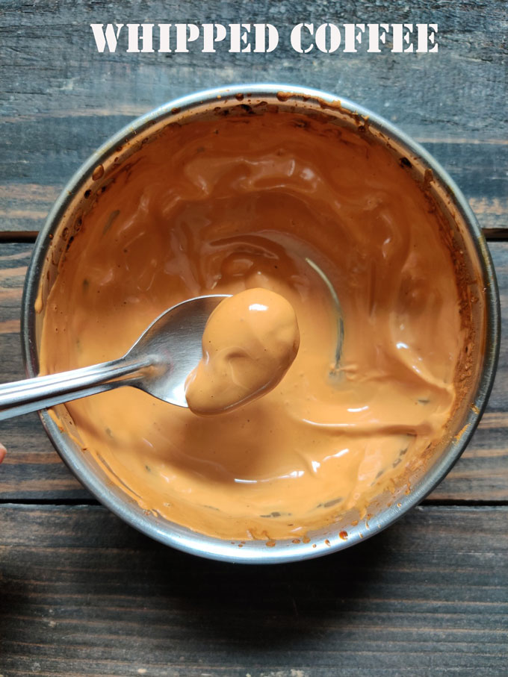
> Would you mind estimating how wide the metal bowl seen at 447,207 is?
14.4 cm
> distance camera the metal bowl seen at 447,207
26.3 cm
